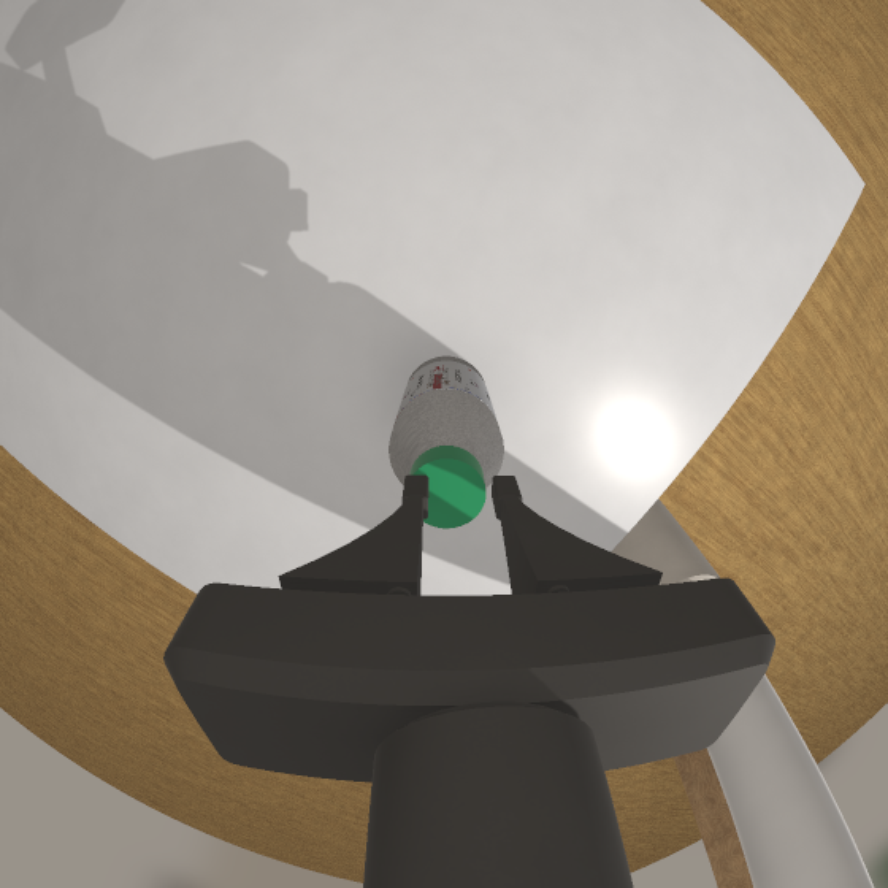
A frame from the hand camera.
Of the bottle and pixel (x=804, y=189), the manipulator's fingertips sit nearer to the bottle.
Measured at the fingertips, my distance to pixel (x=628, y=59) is 29.2cm.
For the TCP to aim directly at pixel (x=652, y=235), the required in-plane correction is 13.1cm right and 10.4cm up.
